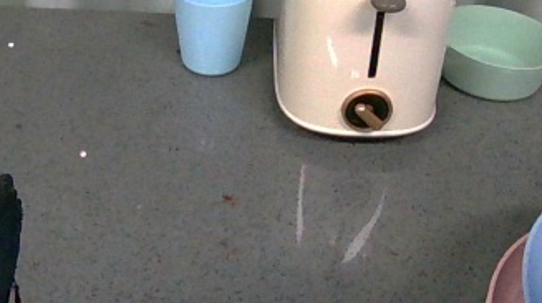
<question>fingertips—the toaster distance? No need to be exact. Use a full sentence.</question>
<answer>The straight-line distance between the gripper tips and the toaster is 41 cm.</answer>
